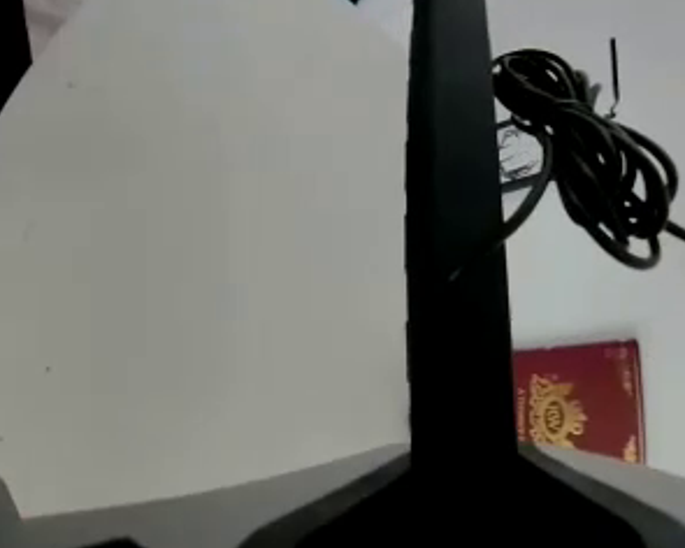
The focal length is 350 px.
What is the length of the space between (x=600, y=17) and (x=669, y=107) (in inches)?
11.95

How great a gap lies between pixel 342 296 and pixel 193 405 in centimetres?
19.3

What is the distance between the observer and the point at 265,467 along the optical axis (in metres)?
0.33

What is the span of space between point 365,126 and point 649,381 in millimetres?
511

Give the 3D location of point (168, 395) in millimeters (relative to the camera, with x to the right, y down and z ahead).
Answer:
(-148, 97, 295)

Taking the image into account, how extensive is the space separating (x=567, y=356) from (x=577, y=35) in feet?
2.10

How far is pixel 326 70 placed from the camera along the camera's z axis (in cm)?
46.0

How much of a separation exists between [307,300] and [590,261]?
37.7cm

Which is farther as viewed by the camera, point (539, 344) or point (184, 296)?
point (539, 344)

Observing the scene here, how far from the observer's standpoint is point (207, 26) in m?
0.36

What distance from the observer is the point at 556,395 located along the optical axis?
0.35m

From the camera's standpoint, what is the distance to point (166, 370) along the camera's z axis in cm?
29.9

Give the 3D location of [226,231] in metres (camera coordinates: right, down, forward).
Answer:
(-0.111, -0.040, 0.354)

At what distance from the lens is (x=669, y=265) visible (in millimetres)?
306

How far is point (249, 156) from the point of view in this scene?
1.245 ft

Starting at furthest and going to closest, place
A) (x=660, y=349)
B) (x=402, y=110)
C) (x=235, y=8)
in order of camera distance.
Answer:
(x=402, y=110)
(x=235, y=8)
(x=660, y=349)

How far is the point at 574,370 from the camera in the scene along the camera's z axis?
34.1 centimetres

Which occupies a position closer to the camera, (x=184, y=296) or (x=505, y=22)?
(x=184, y=296)

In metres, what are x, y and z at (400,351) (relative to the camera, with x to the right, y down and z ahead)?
(0.072, 0.102, 0.457)

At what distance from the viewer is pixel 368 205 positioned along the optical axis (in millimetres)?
470

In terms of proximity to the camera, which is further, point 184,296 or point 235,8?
point 235,8

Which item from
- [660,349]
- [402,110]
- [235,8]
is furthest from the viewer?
[402,110]

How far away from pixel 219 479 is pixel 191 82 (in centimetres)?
36.8
